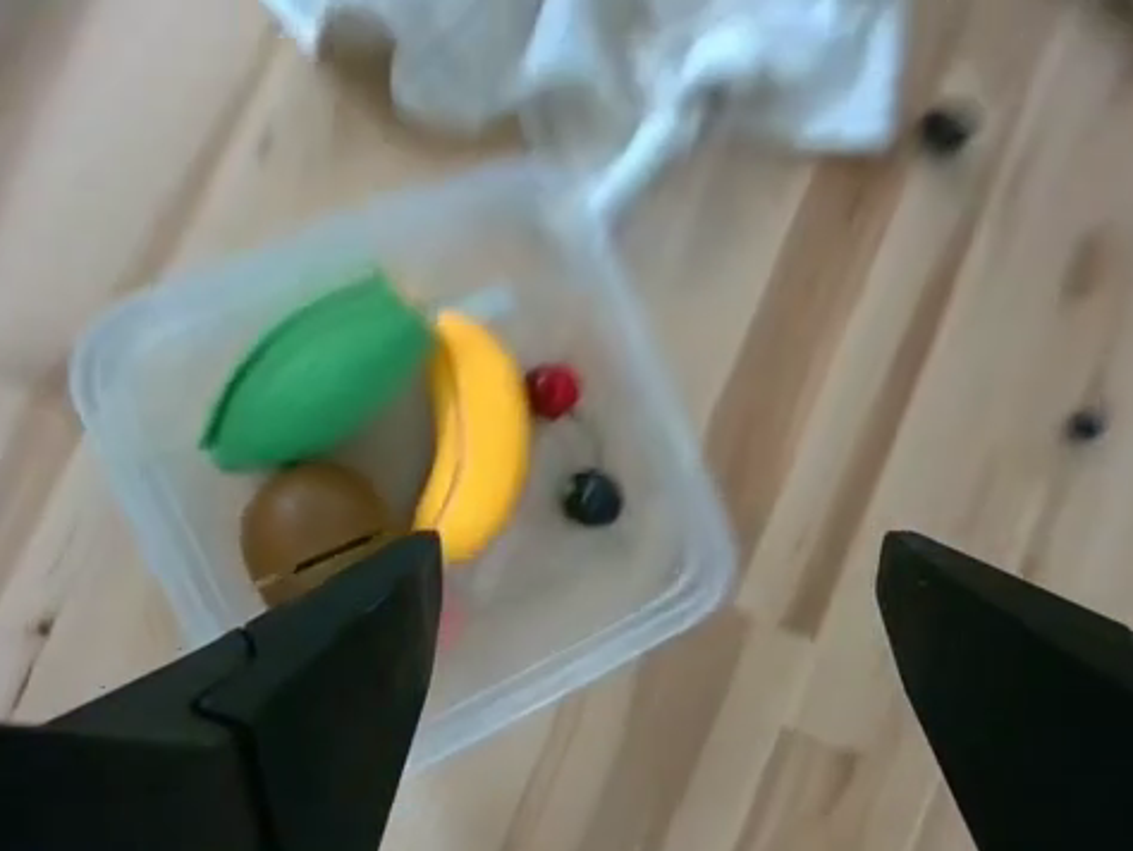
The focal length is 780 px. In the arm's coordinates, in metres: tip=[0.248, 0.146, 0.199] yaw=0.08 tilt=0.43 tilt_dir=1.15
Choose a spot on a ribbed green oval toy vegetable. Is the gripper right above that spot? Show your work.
Ribbed green oval toy vegetable: at (340, 357)
Where the gripper would land: (522, 496)
Gap right in the picture ≈ -0.066 m
Gap up in the picture ≈ 0.049 m
Picture right, in the arm's axes = (cos(yaw), sin(yaw)) = (cos(0.08), sin(0.08)) = (0.997, 0.080)
Picture up, in the arm's axes = (-sin(yaw), cos(yaw)) = (-0.080, 0.997)
Move = gap right * picture right + gap up * picture up = -0.066 * (0.997, 0.080) + 0.049 * (-0.080, 0.997) = (-0.070, 0.044) m
Target = tip + move = (0.248, 0.146) + (-0.070, 0.044) = (0.178, 0.190) m
Length of the move = sqrt((-0.070)^2 + 0.044^2) = 0.083 m
Lined up (within 0.02 m)? 0.083 >= 0.02, so no
